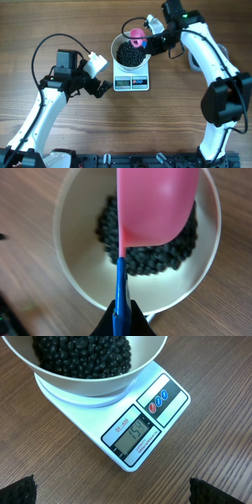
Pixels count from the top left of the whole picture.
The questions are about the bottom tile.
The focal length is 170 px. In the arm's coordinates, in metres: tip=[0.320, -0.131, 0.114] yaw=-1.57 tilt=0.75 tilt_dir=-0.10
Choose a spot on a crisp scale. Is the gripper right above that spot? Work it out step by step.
Crisp scale: pixel (128, 433)
Spot straight below the gripper: (106, 481)
Gap right in the picture ≈ 0.027 m
Gap up in the picture ≈ 0.062 m
Picture right, in the arm's axes = (cos(yaw), sin(yaw)) = (cos(-1.57), sin(-1.57)) = (0.001, -1.000)
Picture up, in the arm's axes = (-sin(yaw), cos(yaw)) = (1.000, 0.001)
Move = gap right × picture right + gap up × picture up = 0.027 × (0.001, -1.000) + 0.062 × (1.000, 0.001) = (0.062, -0.027) m
Target = tip + move = (0.320, -0.131) + (0.062, -0.027) = (0.382, -0.158) m
Distance to move = √(0.062² + (-0.027)²) = 0.068 m
Lined up (within 0.02 m)? 0.068 ≥ 0.02, so no
